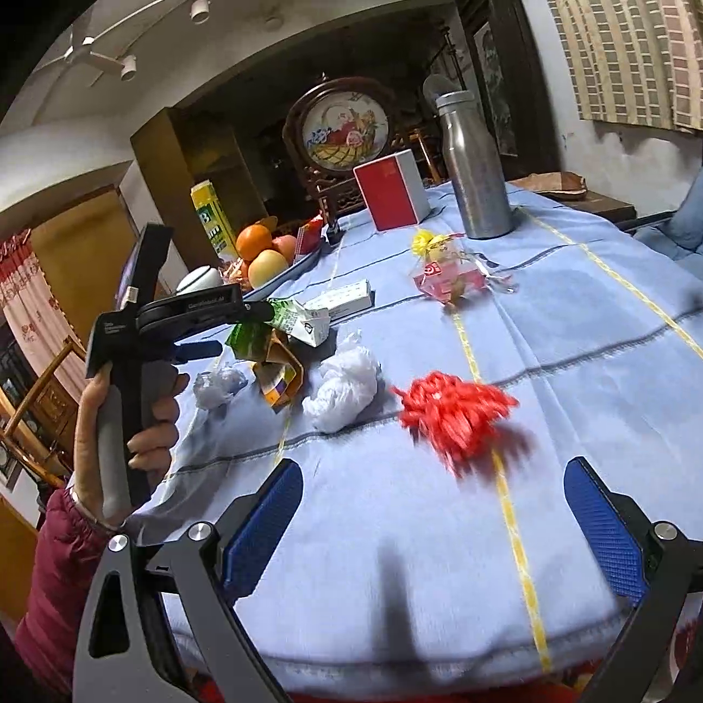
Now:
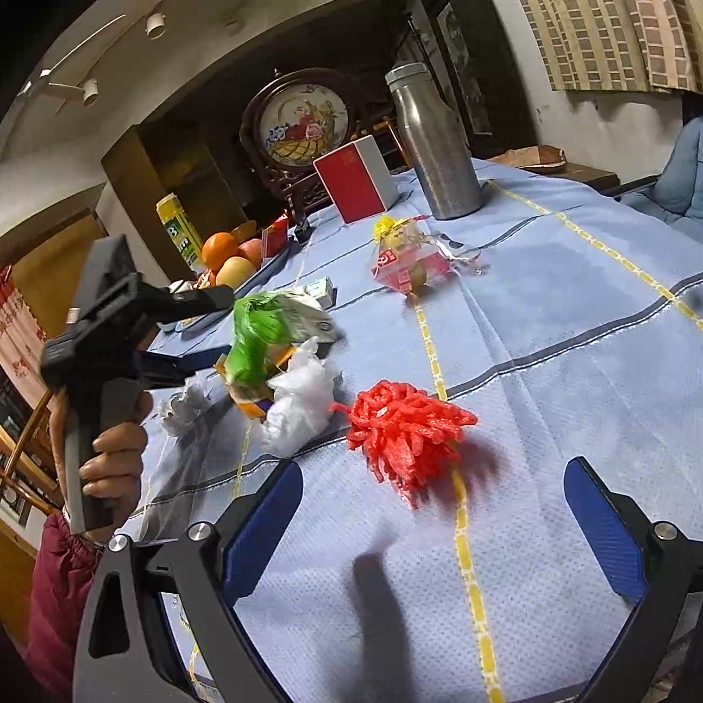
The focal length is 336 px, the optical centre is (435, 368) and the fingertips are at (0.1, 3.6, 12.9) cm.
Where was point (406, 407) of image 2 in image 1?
[463, 390]
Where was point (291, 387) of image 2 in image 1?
[342, 366]
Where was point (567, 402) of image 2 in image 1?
[586, 403]
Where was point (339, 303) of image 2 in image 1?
[377, 305]
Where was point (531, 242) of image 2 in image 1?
[556, 267]
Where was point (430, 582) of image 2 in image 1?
[477, 537]
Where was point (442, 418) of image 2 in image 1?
[493, 401]
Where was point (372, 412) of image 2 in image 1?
[428, 395]
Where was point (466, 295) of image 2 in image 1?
[499, 309]
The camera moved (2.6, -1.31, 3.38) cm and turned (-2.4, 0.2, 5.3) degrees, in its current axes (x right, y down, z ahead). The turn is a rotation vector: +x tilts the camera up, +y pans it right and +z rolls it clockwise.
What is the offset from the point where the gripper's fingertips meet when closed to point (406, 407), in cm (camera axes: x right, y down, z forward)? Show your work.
Same point in image 1: (463, 390)
Lens distortion: small
Without the rotation = (463, 390) rotated by (2.4, -0.2, -5.3) degrees = (463, 373)
Shift in x = 463 - 406 = 57 px
Pixels from centre = 463 - 435 = 28 px
Depth = (focal length * move right - pixels from centre * move ahead) / shift = (336 * 2.6 - 28 * 3.38) / 57 = (873.6 - 94.64) / 57 = 778.96 / 57 = 13.7 cm
Right of the camera = (x - centre x) * depth / focal length = (406 - 435) * 13.7 / 336 = -1.2 cm
Down from the camera = (y - centre y) * depth / focal length = (407 - 368) * 13.7 / 336 = 1.6 cm
Offset = (right, down, depth) - fingertips = (-1.2, 1.6, 13.7) - (0.1, 3.6, 12.9) = (-1.3, -2.0, 0.8) cm
Between the fingers? maybe
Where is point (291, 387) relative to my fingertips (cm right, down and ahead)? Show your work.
Same point in image 1: (342, 366)
Lens distortion: too large to triangulate
Depth ≈ 19.0 cm
Right of the camera ≈ -8.7 cm
Down from the camera ≈ 1.1 cm
Offset = (right, down, depth) - fingertips = (-8.7, 1.1, 19.0) - (0.1, 3.6, 12.9) = (-8.8, -2.5, 6.1) cm
Between the fingers? no
